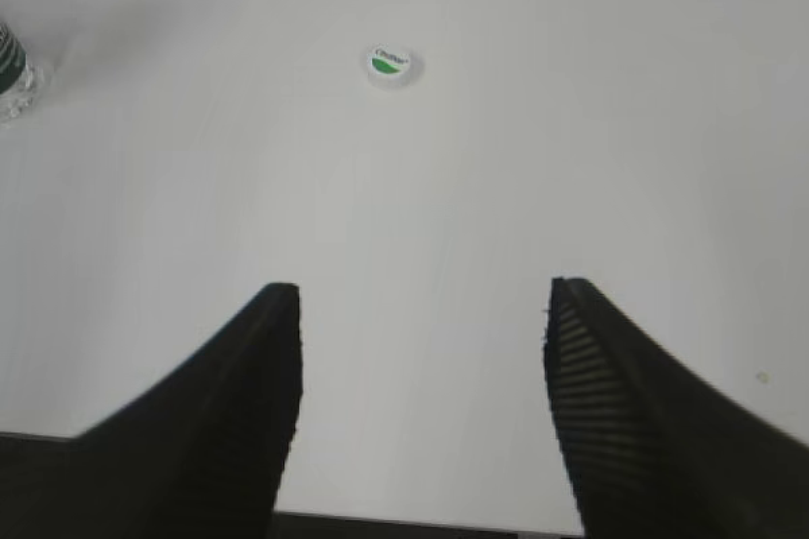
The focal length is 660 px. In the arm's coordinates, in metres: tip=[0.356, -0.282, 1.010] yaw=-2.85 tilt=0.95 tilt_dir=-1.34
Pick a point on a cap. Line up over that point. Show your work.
Cap: pixel (390, 64)
Where the gripper would land: (379, 482)
Error right in the image ≈ 0.002 m
Error up in the image ≈ 0.263 m
Image right, in the arm's axes = (cos(yaw), sin(yaw)) = (cos(-2.85), sin(-2.85)) = (-0.958, -0.287)
Image up, in the arm's axes = (-sin(yaw), cos(yaw)) = (0.287, -0.958)
Move = error right × image right + error up × image up = 0.002 × (-0.958, -0.287) + 0.263 × (0.287, -0.958) = (0.074, -0.253) m
New position = tip + move = (0.356, -0.282) + (0.074, -0.253) = (0.430, -0.535) m
Length of the move = √(0.074² + (-0.253)²) = 0.264 m
Lined up before moving (within 0.02 m)? 0.264 ≥ 0.02, so no
